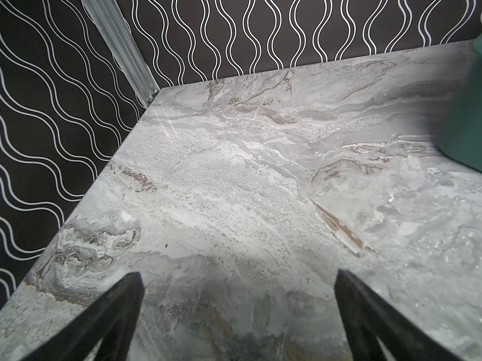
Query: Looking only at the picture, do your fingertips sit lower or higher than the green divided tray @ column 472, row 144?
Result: Lower.
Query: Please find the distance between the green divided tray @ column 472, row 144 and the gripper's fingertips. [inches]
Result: 8.1 inches.
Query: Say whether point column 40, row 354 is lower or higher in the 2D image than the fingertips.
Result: Lower.
